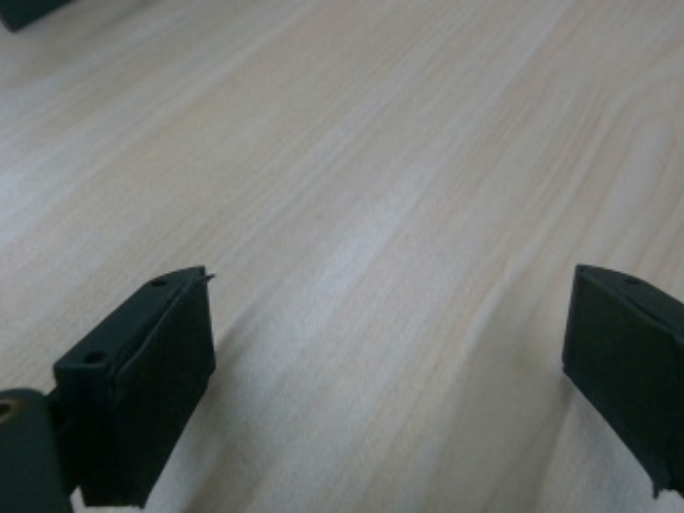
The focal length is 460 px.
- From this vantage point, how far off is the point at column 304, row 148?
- 141 mm.
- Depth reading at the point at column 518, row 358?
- 106 mm.
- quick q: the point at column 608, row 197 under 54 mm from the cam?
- No.
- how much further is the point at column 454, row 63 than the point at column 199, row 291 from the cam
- 80 mm.
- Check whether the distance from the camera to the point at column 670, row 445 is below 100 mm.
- Yes.
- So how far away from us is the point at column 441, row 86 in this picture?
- 156 mm.
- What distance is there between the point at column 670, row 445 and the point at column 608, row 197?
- 84 mm.
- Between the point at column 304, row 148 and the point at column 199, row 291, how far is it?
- 72 mm.
